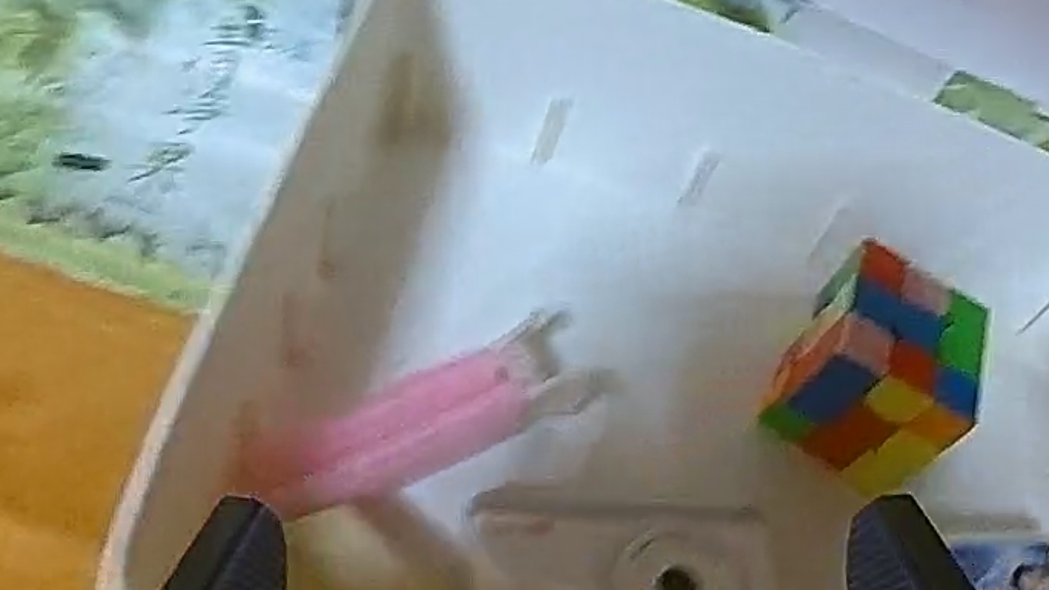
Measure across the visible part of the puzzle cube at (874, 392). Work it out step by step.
Physical size ≈ 7.4 cm
Edge pixels: (828, 468), (943, 283)
Size in the image = √((943 - 828)² + (468 - 283)²) = 218 px
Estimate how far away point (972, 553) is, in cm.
26.9
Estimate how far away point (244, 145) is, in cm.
32.7
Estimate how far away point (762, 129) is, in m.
0.334
